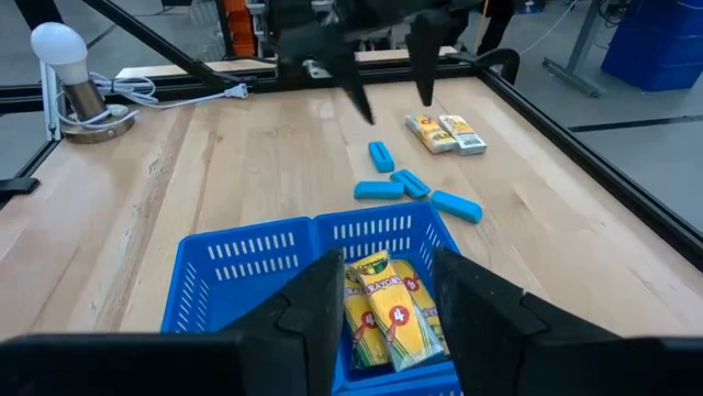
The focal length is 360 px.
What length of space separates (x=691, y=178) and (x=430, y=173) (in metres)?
2.150

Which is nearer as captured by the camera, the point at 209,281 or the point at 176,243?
the point at 209,281

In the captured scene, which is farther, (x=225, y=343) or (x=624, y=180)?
(x=624, y=180)

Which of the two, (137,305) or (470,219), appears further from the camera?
(470,219)

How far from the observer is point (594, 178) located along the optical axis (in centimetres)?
45.2

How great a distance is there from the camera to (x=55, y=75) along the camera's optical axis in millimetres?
529

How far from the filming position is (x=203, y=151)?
1.695 feet

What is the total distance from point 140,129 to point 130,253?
288 millimetres

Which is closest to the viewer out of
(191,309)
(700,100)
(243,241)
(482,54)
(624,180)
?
(191,309)

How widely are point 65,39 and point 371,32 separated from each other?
0.446m

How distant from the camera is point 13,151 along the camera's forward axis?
53.3cm

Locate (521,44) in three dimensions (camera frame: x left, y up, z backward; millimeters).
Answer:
(-1629, 1496, -3389)

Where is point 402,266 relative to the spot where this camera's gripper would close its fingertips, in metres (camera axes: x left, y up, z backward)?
(-0.035, -0.043, -0.215)

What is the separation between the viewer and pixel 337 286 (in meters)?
0.084

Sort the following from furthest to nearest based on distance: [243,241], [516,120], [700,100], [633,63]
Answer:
1. [633,63]
2. [700,100]
3. [516,120]
4. [243,241]

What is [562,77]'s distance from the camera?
9.570 ft

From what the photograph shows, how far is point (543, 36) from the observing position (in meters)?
3.479

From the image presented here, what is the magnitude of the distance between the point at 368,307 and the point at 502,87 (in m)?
0.538

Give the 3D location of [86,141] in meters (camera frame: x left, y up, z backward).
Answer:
(0.405, 0.089, -0.533)

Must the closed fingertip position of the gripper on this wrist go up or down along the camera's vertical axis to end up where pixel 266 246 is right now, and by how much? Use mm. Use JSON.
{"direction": "down", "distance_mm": 25}

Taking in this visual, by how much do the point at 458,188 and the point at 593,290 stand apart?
0.586ft

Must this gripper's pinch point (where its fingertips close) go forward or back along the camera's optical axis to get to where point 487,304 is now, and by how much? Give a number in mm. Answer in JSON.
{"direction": "back", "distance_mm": 39}

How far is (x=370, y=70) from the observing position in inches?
27.81

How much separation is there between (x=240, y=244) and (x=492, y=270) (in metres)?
0.240

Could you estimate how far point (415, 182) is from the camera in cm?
42.9

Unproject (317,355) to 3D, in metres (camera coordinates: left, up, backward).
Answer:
(0.007, -0.030, -0.067)

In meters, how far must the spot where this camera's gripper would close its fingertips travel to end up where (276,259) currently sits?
0.243
